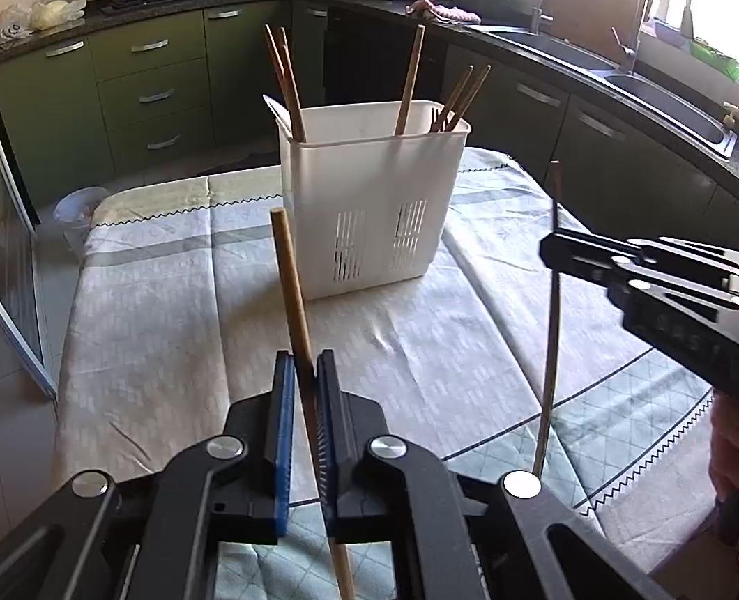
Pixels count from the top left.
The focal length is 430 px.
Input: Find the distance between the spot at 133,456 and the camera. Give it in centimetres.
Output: Approximately 26.1 cm.
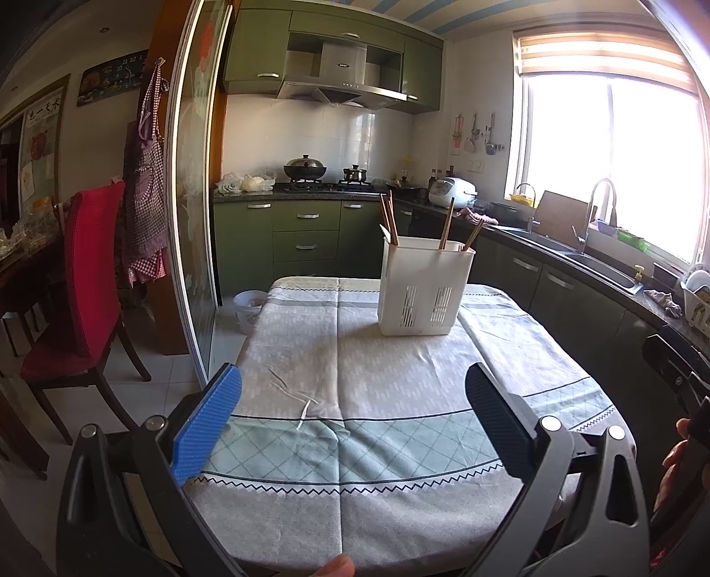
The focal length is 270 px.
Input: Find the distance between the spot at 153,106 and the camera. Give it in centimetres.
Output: Approximately 72.1 cm.
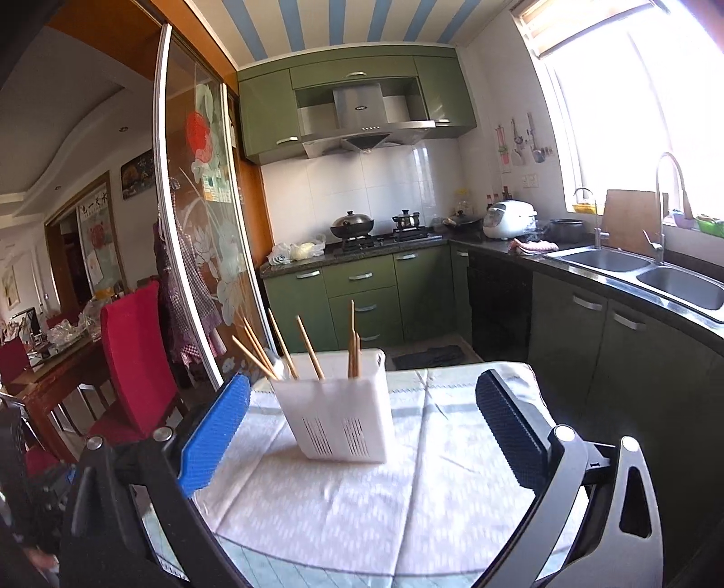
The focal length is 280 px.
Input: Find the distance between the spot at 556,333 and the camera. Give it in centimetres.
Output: Approximately 84.2 cm.
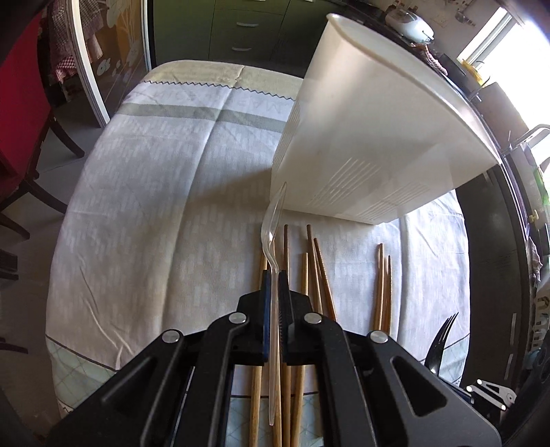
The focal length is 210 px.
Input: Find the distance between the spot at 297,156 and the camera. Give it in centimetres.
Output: Approximately 12.3 cm.
